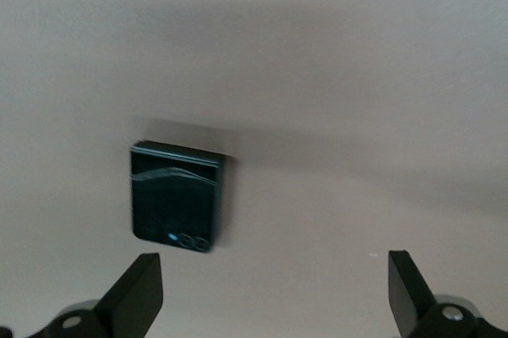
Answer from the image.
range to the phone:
298 millimeters
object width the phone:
72 millimeters
